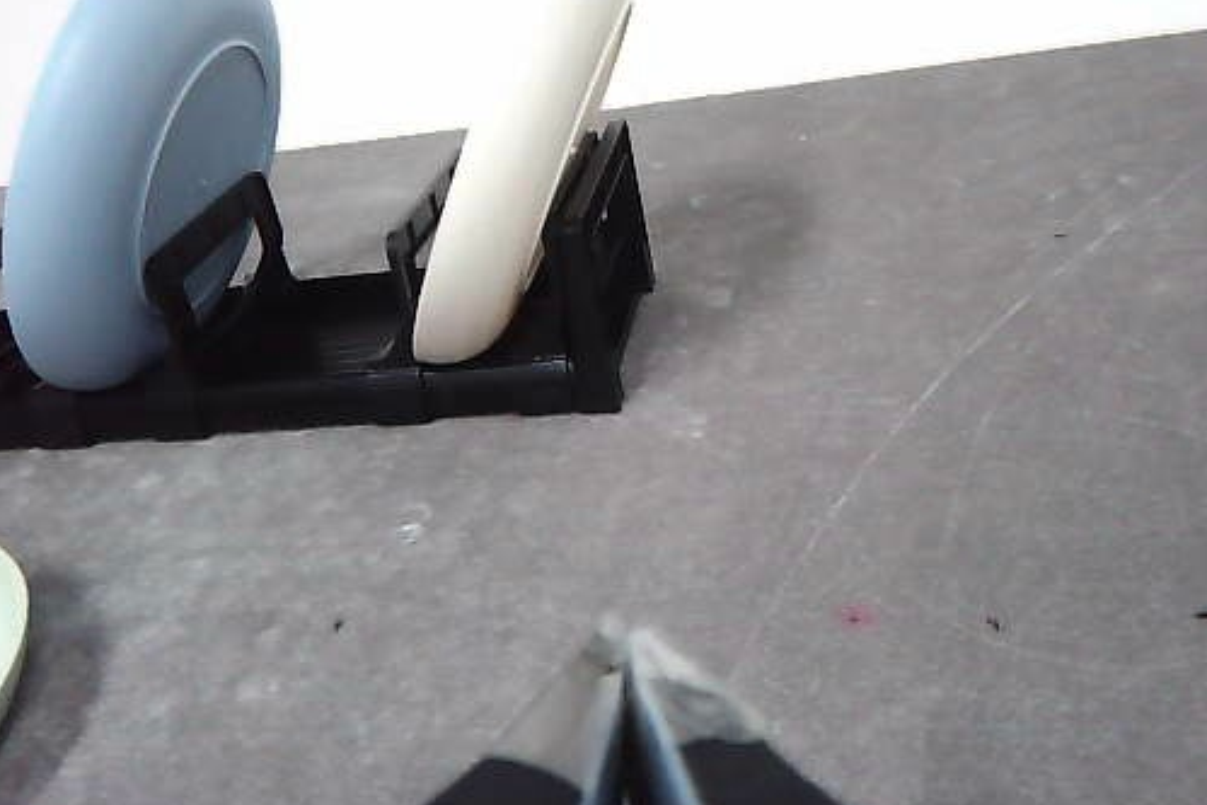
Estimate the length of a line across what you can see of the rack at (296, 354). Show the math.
Real span ~ 11.0 cm
Edges: (232, 186), (248, 427)
Span in the image = sqrt((248 - 232)**2 + (427 - 186)**2) = 242 px
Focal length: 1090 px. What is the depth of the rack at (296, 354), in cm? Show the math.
Distance = focal length * real span / span in the image = 1090 * 11.0 / 242 = 49.5 cm
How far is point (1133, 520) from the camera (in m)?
0.321
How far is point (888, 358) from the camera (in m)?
0.423
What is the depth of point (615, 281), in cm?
45.5
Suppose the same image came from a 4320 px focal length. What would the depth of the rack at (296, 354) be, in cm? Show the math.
Distance = focal length * real span / span in the image = 4320 * 11.0 / 242 = 196.4 cm
